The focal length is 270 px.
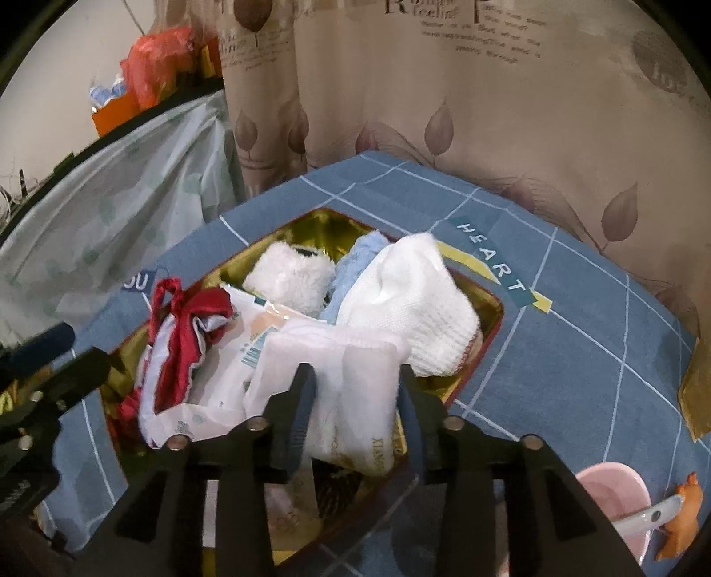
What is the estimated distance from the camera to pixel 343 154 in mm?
474

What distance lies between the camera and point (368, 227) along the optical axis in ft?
0.663

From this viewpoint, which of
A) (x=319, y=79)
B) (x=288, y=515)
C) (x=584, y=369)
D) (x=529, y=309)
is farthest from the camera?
(x=319, y=79)

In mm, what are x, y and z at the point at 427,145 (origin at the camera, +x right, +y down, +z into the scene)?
(112, -239, 360)

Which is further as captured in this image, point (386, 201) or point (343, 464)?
point (386, 201)

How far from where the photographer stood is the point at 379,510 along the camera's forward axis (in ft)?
0.399

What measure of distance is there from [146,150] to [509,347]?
2.462 feet

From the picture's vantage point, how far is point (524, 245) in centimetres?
25.8

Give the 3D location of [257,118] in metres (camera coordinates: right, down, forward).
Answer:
(-0.194, -0.367, 0.434)

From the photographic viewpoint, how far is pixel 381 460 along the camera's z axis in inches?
3.78

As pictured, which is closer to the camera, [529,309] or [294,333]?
[294,333]

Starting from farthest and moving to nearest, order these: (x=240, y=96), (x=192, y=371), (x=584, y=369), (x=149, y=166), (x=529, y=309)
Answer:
(x=149, y=166)
(x=240, y=96)
(x=529, y=309)
(x=584, y=369)
(x=192, y=371)

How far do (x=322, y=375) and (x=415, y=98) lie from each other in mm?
401

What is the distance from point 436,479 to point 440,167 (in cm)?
41.4

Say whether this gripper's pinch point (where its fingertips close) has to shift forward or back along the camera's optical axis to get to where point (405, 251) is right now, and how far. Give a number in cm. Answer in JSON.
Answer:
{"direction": "forward", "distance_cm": 2.4}

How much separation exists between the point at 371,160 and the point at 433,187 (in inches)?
4.62

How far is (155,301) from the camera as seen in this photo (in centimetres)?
14.1

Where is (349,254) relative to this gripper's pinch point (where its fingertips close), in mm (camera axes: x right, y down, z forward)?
(-4, -67, 48)

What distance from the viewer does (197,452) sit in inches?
2.50

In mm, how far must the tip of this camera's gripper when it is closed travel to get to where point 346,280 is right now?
59

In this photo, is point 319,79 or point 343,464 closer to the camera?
point 343,464

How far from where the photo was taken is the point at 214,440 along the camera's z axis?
0.227 feet

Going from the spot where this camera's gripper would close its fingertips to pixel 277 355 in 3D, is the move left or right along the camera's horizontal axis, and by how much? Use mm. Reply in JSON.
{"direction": "left", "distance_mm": 37}

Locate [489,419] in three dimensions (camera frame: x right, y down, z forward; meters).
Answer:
(0.089, 0.078, 0.152)

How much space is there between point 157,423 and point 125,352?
8.3cm

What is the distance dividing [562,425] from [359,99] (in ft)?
1.688

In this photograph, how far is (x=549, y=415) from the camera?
14.6cm
